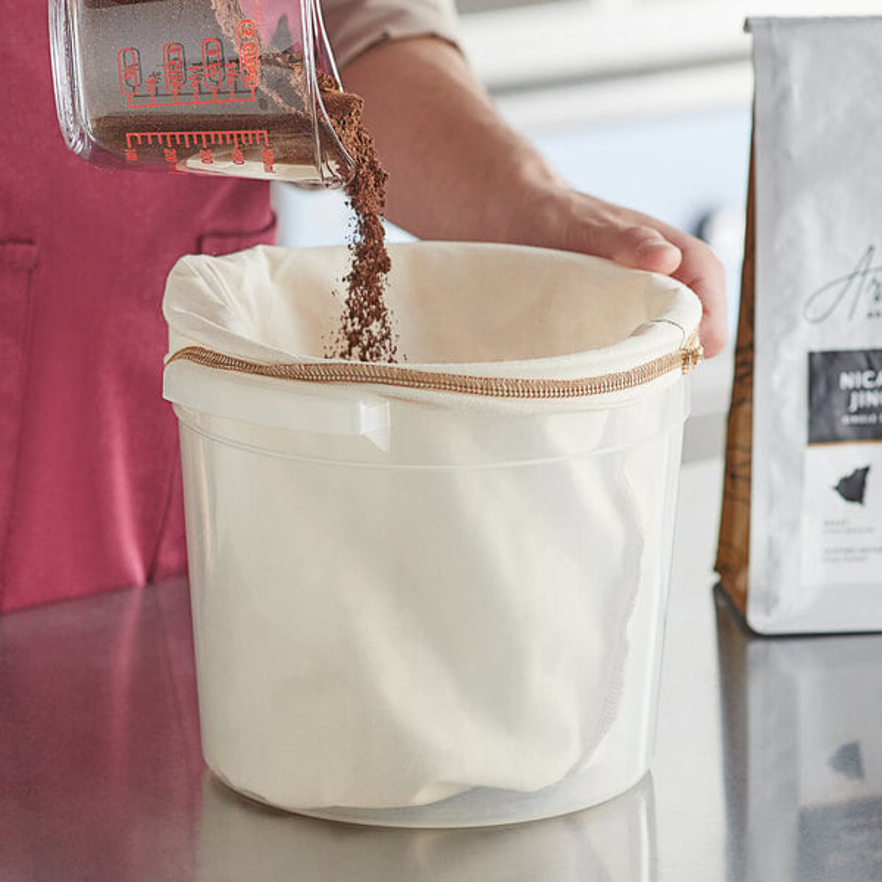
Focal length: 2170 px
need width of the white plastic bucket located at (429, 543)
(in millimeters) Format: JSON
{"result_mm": 227}
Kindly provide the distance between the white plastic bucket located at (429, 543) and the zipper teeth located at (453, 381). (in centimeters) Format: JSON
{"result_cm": 8.0}
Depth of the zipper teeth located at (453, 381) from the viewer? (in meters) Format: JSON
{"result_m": 0.975}
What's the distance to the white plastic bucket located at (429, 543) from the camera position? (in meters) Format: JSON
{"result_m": 1.005}
